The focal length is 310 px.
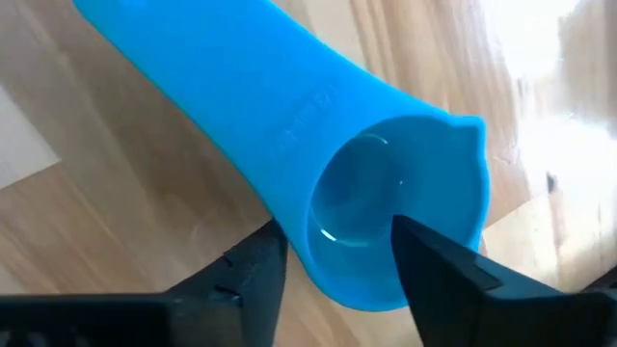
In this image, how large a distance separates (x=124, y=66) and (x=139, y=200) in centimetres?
4.2

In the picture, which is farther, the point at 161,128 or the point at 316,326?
the point at 316,326

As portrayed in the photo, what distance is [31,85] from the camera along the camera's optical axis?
0.085 metres

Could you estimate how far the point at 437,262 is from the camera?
0.247 ft

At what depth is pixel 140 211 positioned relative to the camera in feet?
0.338

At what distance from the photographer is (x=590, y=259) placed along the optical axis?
0.194 meters

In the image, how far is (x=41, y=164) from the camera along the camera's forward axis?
0.091 metres

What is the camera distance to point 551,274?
0.609 feet

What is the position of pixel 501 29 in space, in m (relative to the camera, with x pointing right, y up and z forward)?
(0.078, 0.061, 0.129)

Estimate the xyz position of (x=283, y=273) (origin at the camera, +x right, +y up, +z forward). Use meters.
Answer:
(-0.009, -0.030, 0.094)

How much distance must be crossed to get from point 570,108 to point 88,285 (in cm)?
22.1

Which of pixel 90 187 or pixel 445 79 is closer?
pixel 90 187

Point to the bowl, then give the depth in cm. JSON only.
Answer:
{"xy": [366, 193], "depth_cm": 12.1}

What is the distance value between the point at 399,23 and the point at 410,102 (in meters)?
0.050

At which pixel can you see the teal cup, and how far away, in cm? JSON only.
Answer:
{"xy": [387, 183], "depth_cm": 12.0}

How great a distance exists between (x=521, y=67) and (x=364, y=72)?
102 mm

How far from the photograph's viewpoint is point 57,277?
10.0cm

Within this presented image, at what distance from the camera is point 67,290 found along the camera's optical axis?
0.102 m

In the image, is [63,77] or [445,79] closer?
[63,77]
